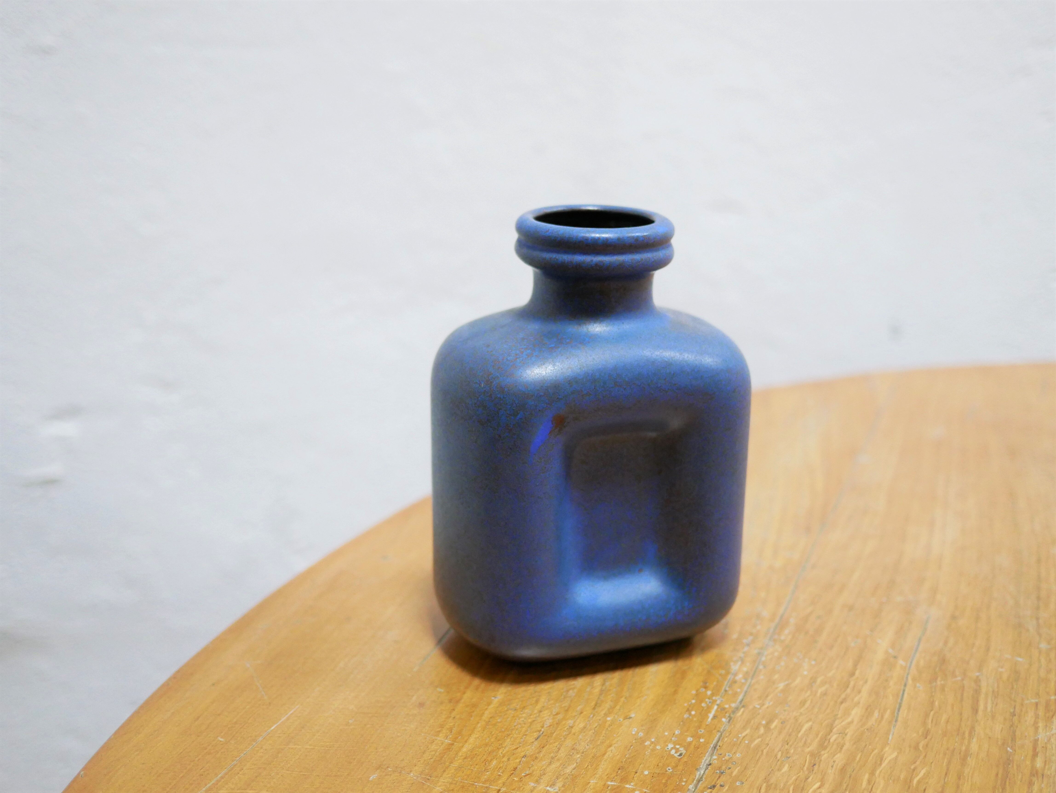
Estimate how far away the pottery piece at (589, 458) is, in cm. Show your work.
Opposite edges: (589, 203), (589, 653)
True size ~ 17.9 cm
Size in pixels = 653 - 203 = 450 px
Focal length ~ 1220 px
Distance from the camera = focal length * true size / size in pixels = 1220 * 17.9 / 450 = 48.5 cm
